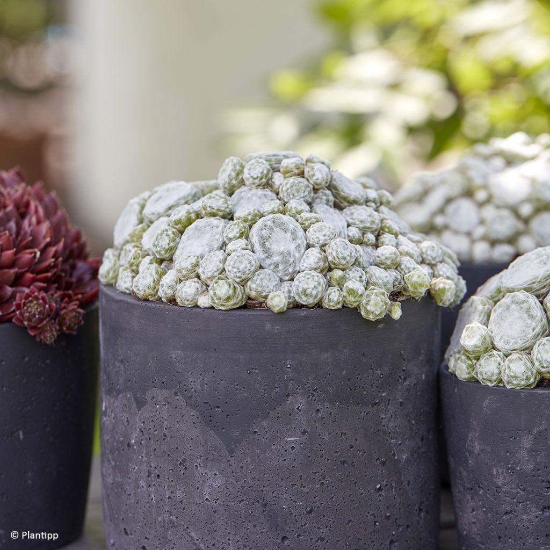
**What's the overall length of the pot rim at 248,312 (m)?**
0.125 metres

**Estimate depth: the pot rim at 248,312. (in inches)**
16.3 inches

